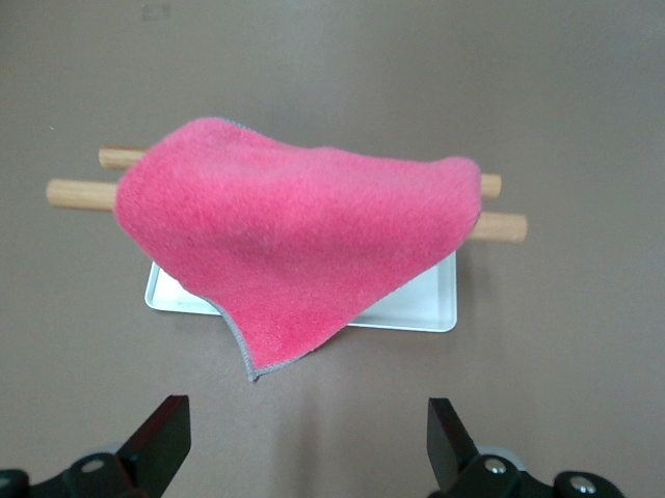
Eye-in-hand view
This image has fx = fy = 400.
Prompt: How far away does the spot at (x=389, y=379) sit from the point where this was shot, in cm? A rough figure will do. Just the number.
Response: 29

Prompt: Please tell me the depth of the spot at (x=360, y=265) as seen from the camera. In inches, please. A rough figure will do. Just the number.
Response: 8

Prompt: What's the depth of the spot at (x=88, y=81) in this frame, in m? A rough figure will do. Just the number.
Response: 0.38

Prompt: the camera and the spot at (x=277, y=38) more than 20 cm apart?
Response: Yes.

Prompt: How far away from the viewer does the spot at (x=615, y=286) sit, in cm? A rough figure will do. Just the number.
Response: 32

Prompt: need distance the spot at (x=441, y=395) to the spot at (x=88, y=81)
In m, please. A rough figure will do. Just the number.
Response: 0.42

